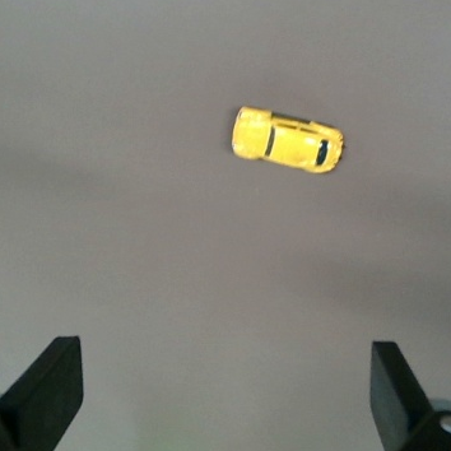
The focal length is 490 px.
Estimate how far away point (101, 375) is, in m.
0.578
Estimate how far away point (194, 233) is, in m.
0.524
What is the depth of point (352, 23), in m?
0.459
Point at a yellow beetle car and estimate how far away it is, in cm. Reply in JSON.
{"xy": [287, 140], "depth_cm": 45.5}
